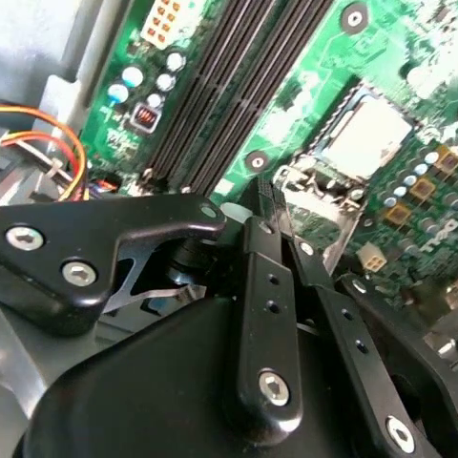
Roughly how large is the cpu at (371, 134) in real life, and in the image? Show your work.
Physical span: about 3.8 cm
Opposite edges: (337, 170), (394, 110)
Span in the image = sqrt((394 - 337)^2 + (170 - 110)^2) = 83 px
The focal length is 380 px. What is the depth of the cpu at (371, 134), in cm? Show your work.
Distance from the camera = focal length * physical span / span in the image = 380 * 3.8 / 83 = 17.4 cm
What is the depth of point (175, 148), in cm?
17.7
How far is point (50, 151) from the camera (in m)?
0.174
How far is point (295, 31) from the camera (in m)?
0.153
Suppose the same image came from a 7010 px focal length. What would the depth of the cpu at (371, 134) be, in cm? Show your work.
Distance from the camera = focal length * physical span / span in the image = 7010 * 3.8 / 83 = 320.9 cm
